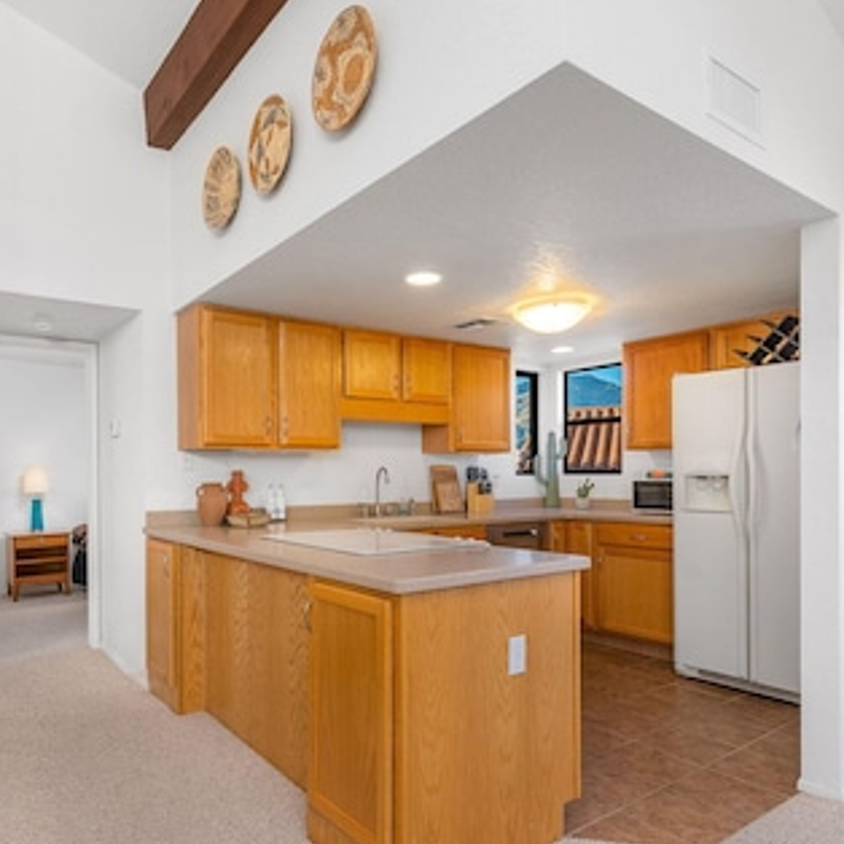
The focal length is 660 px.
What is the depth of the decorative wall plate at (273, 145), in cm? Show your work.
Edge pixels: (274, 94), (265, 198)
Physical size ≈ 41.9 cm
Apparent size = √((274 - 265)² + (198 - 94)²) = 104 px
Distance from the camera = focal length × physical size / apparent size = 660 × 41.9 / 104 = 265.9 cm
